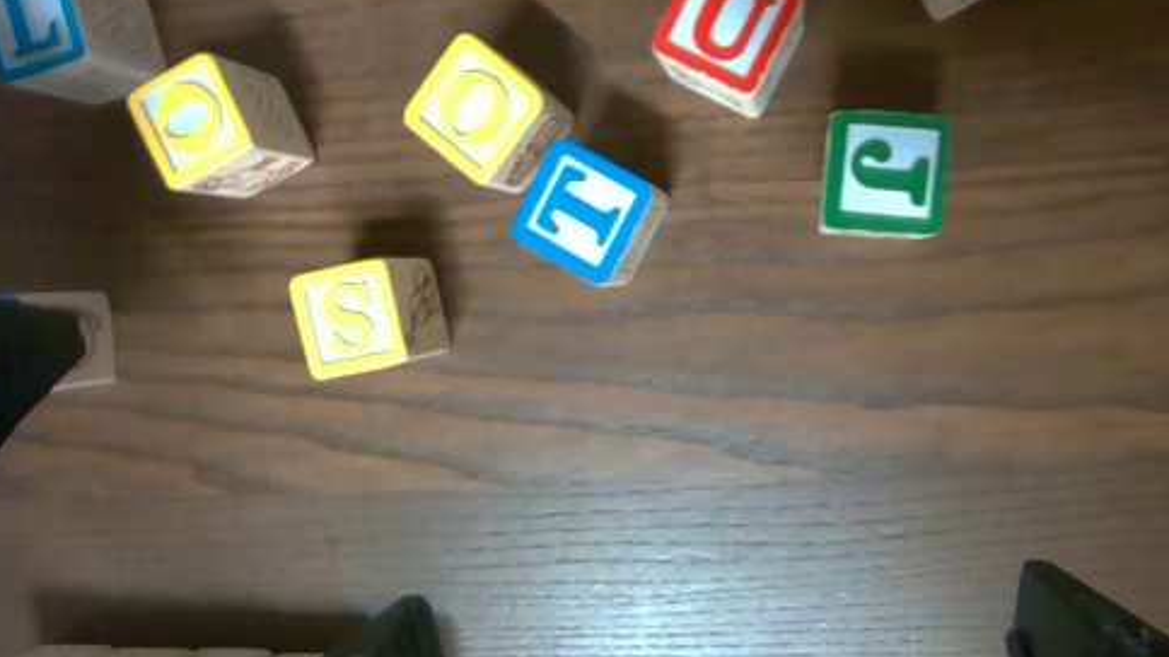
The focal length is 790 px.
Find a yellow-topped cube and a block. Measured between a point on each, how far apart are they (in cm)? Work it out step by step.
Yellow-topped cube: at (363, 303), depth ≈ 21.7 cm
Block: at (728, 30), depth ≈ 19.8 cm
Offset across the image ≈ 12.1 cm
Depth offset = 21.7 − 19.8 = 1.9 cm
Distance = √(offset across the image² + depth offset²) = √(12.1² + 1.9²) = 12.2 cm
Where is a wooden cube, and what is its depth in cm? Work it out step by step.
Pixel: (213, 112)
Edge pixels: (187, 60), (254, 194)
Span in pixels = √((254 − 187)² + (194 − 60)²) = 150 px
Real span ≈ 4.1 cm
Distance from the camera = focal length × real span / span in pixels = 790 × 4.1 / 150 = 21.6 cm
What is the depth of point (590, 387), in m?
0.24
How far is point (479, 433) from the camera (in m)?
0.25
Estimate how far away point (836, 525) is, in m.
0.24
